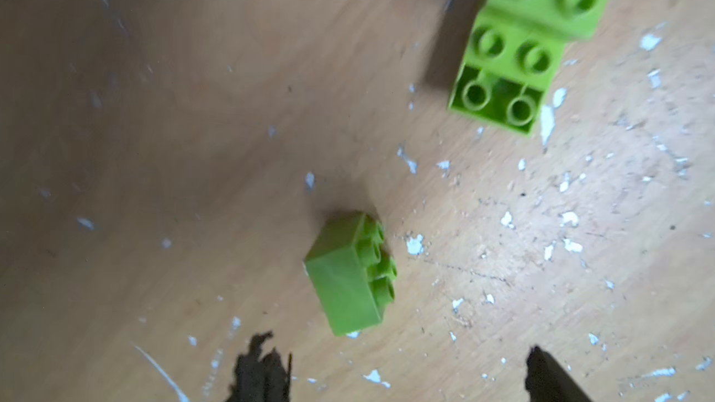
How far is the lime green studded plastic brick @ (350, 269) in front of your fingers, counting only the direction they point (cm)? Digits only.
4.3
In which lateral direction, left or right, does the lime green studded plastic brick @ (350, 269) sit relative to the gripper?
left
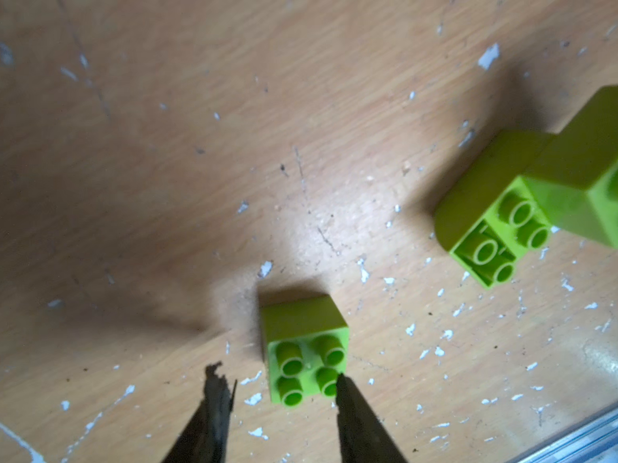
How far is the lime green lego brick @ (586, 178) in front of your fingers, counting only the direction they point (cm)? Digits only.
1.2
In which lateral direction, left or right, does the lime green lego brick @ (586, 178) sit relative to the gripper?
right
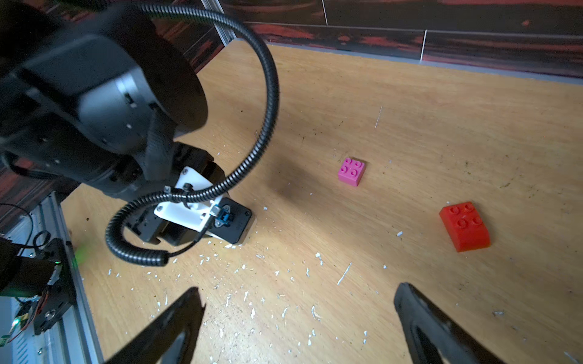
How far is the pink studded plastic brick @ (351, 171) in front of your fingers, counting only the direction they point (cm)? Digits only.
21.8
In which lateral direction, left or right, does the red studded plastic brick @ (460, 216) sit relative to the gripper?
right
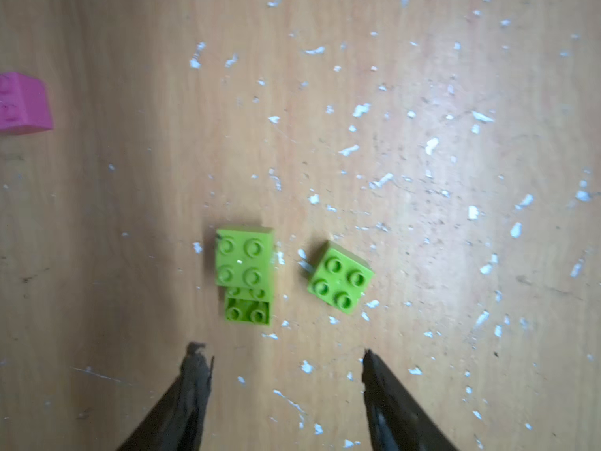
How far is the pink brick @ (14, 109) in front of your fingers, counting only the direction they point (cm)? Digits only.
12.1
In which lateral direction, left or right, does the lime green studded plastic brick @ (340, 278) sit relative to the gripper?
right
